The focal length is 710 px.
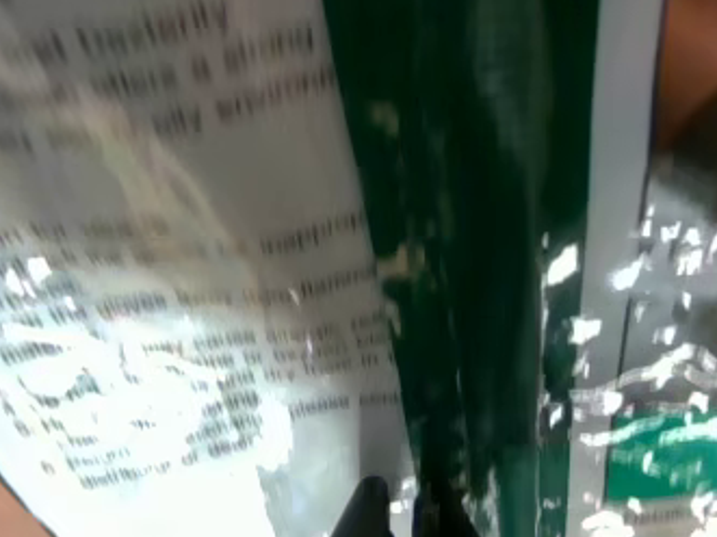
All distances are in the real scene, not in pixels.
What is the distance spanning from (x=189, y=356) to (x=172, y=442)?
1.6 cm

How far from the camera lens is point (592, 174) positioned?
0.08 meters

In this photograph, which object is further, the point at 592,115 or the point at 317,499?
the point at 317,499

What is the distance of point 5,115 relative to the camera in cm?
6.8

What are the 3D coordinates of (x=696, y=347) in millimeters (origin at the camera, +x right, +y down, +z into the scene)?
(45, 10, 90)

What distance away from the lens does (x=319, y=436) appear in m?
0.10

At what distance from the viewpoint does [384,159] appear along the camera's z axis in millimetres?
73

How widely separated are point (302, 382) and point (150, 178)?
32 mm

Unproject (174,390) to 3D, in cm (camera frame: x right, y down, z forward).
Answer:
(-2.3, 1.5, 8.9)

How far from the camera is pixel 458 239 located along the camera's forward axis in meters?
0.08

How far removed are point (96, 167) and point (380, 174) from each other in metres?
0.03

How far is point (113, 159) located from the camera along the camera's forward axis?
0.232 feet

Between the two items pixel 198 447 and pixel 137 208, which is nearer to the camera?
pixel 137 208

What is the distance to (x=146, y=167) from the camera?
7.1cm

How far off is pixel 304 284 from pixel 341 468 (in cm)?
3.1

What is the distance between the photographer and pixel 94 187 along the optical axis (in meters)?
0.07

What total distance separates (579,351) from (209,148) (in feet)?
0.17

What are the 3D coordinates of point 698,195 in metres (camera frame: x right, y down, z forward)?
(0.038, -0.008, 0.077)

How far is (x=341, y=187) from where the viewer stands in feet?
0.24

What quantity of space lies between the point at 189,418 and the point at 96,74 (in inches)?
1.79
